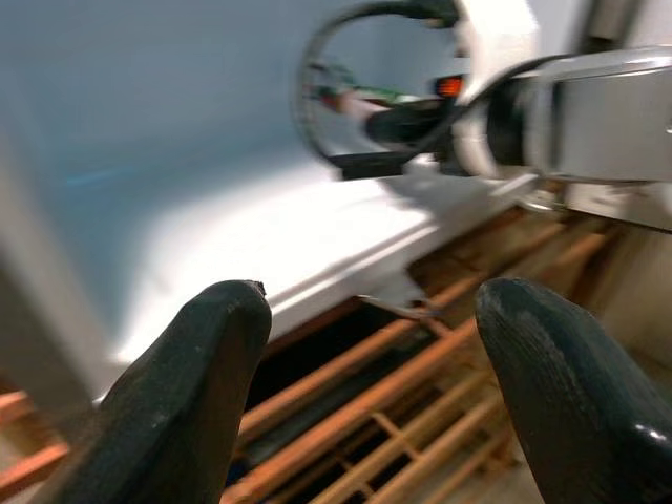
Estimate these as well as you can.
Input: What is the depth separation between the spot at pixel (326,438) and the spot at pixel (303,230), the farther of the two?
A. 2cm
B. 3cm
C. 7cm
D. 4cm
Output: C
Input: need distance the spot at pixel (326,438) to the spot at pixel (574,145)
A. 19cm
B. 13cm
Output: A
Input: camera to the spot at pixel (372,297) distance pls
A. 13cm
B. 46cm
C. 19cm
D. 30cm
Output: D
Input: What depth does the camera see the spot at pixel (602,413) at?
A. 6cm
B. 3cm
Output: A
